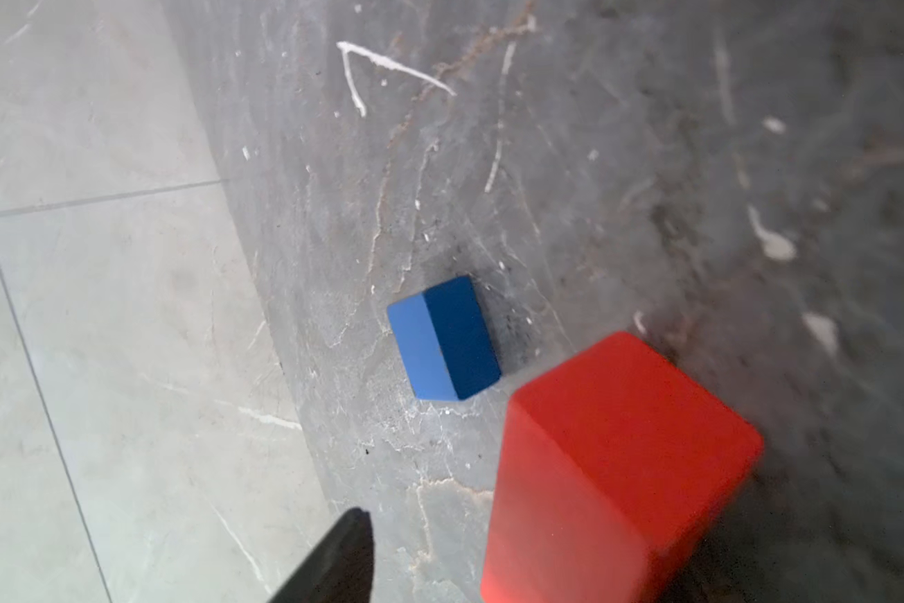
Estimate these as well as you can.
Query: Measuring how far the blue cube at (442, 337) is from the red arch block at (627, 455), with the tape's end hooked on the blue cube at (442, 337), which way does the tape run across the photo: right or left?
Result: right
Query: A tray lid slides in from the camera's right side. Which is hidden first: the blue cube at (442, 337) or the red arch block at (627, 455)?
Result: the red arch block
